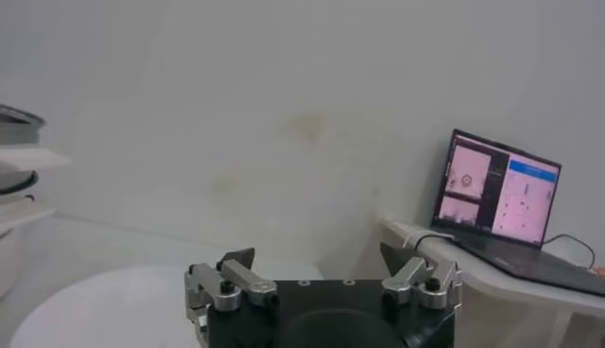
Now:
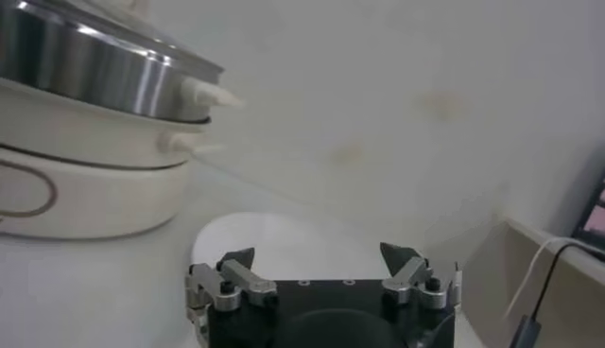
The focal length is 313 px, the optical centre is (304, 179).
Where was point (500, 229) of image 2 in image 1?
[378, 230]
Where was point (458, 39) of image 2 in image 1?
[311, 64]
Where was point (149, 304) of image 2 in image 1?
out of view
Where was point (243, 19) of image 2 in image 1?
[87, 56]
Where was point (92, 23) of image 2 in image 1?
out of view
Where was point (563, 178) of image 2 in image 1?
[419, 176]
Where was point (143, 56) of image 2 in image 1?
out of view
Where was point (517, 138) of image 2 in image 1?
[377, 147]
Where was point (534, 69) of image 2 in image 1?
[379, 87]
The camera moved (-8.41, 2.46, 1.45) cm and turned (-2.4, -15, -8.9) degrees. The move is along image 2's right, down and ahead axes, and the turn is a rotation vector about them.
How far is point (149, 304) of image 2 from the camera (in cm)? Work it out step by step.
In image 1: out of view, so can't triangulate
Estimated depth ≈ 28.2 cm
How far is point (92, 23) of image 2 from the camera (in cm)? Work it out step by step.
In image 1: out of view, so can't triangulate
Estimated depth ≈ 25.4 cm
